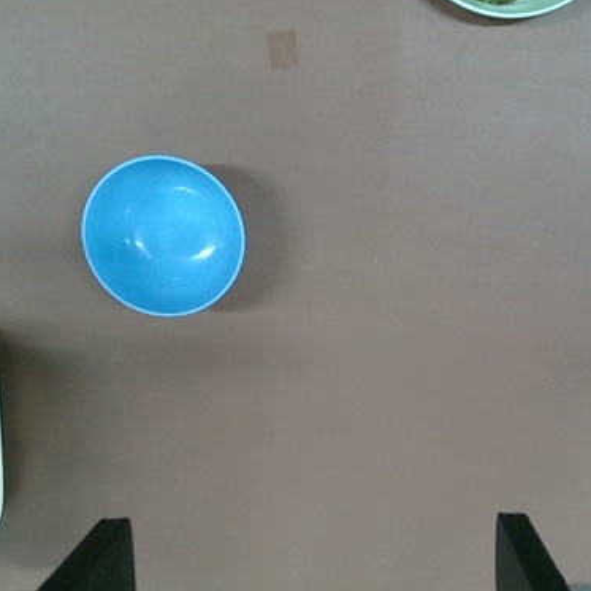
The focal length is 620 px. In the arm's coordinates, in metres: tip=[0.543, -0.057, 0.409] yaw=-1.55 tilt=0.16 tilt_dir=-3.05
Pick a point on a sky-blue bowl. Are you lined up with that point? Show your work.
Sky-blue bowl: at (163, 236)
Going straight down, the gripper lands at: (339, 250)
Offset right in the image ≈ -0.157 m
Offset up in the image ≈ 0.017 m
Image right, in the arm's axes = (cos(yaw), sin(yaw)) = (cos(-1.55), sin(-1.55)) = (0.021, -1.000)
Image up, in the arm's axes = (-sin(yaw), cos(yaw)) = (1.000, 0.021)
Move = offset right × image right + offset up × image up = -0.157 × (0.021, -1.000) + 0.017 × (1.000, 0.021) = (0.014, 0.157) m
Target = tip + move = (0.543, -0.057) + (0.014, 0.157) = (0.557, 0.100) m
Length of the move = √(0.014² + 0.157²) = 0.158 m
Lined up (within 0.02 m)? 0.158 ≥ 0.02, so no
